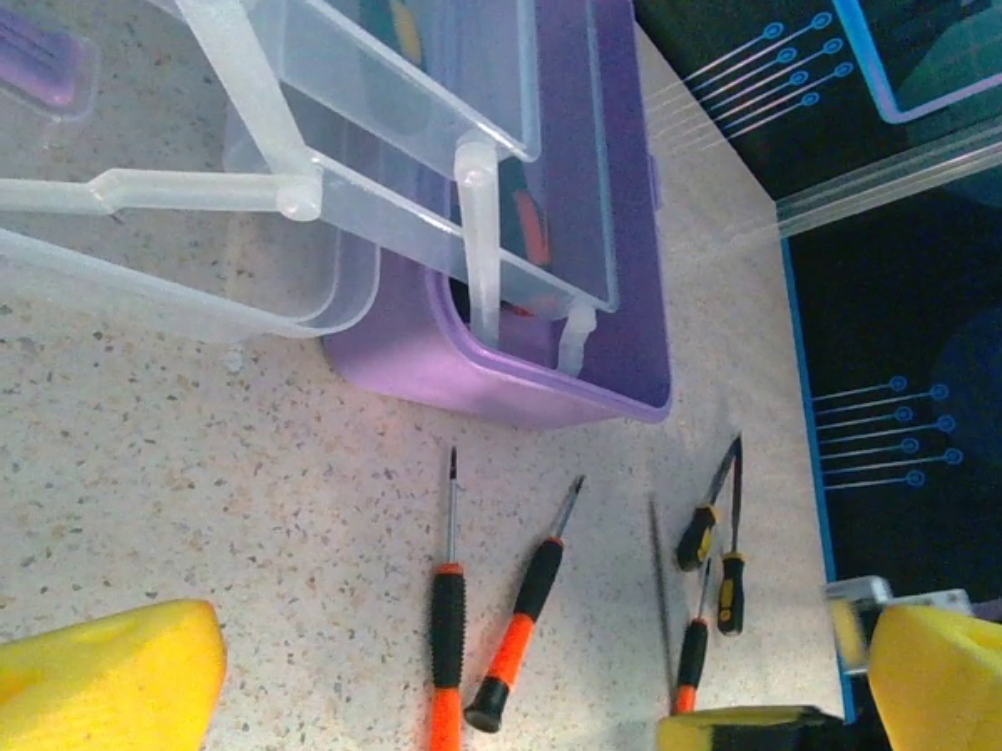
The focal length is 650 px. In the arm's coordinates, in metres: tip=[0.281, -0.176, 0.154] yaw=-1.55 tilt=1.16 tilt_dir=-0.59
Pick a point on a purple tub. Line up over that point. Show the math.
Purple tub: pixel (410, 350)
Spot straight below the gripper: (124, 642)
Error right in the picture: about 0.047 m
Error up in the picture: about 0.091 m
Picture right, in the arm's axes = (cos(yaw), sin(yaw)) = (cos(-1.55), sin(-1.55)) = (0.021, -1.000)
Picture up, in the arm's axes = (-sin(yaw), cos(yaw)) = (1.000, 0.021)
Move = error right * picture right + error up * picture up = 0.047 * (0.021, -1.000) + 0.091 * (1.000, 0.021) = (0.092, -0.045) m
Target = tip + move = (0.281, -0.176) + (0.092, -0.045) = (0.373, -0.221) m
Length of the move = sqrt(0.092^2 + (-0.045)^2) = 0.102 m
Lined up already (within 0.02 m)? 0.102 >= 0.02, so no
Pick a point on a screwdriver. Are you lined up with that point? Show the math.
Screwdriver: pixel (485, 711)
Spot straight below the gripper: (124, 642)
Error right in the picture: about 0.134 m
Error up in the picture: about -0.022 m
Picture right, in the arm's axes = (cos(yaw), sin(yaw)) = (cos(-1.55), sin(-1.55)) = (0.021, -1.000)
Picture up, in the arm's axes = (-sin(yaw), cos(yaw)) = (1.000, 0.021)
Move = error right * picture right + error up * picture up = 0.134 * (0.021, -1.000) + (-0.022) * (1.000, 0.021) = (-0.019, -0.134) m
Target = tip + move = (0.281, -0.176) + (-0.019, -0.134) = (0.262, -0.310) m
Length of the move = sqrt((-0.019)^2 + (-0.134)^2) = 0.135 m
Lined up (within 0.02 m)? 0.135 >= 0.02, so no
